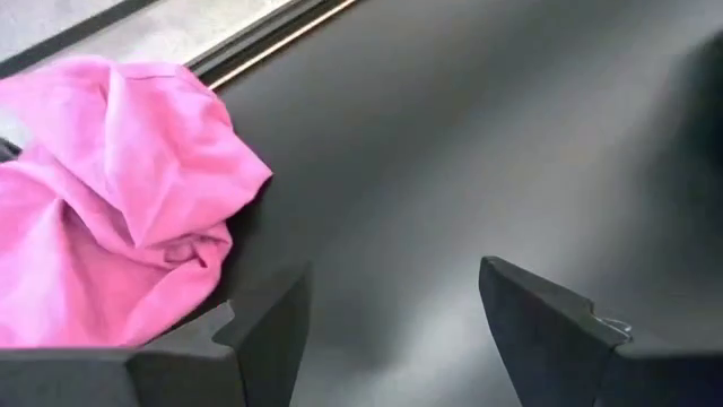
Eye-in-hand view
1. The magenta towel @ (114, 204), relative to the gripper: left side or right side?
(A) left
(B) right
A
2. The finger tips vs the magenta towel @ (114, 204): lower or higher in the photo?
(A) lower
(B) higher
A
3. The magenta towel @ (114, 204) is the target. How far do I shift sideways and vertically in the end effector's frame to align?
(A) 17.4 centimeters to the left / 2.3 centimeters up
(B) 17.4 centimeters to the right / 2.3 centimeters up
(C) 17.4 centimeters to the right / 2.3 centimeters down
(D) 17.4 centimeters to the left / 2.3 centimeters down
D
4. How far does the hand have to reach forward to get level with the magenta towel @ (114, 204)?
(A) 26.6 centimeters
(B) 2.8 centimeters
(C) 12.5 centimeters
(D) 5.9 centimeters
C
